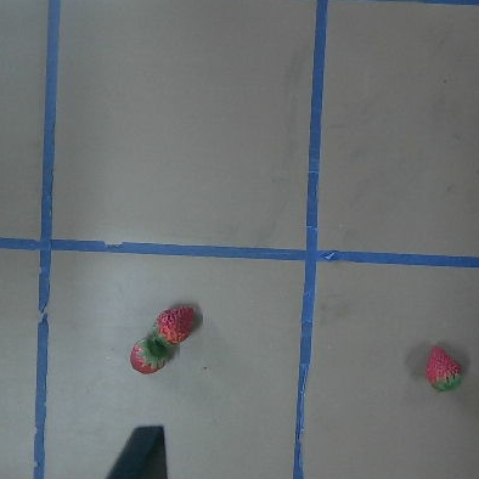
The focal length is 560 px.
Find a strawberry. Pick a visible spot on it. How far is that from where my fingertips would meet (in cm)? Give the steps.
Where the fingertips would meet: at (334, 436), depth ≈ 16.0 cm
Strawberry: at (444, 371), depth ≈ 49.4 cm
Ahead = object depth - fingertip depth = 49.4 - 16.0 = 33.4 cm
Right of the fingertips ≈ 12.2 cm
Down from the fingertips ≈ 6.3 cm
Distance = √(ahead² + right² + down²) = √(33.4² + 12.2² + 6.3²) = 36.1 cm
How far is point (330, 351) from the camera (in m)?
0.517
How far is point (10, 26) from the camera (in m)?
0.507
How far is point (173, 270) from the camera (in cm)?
51.5
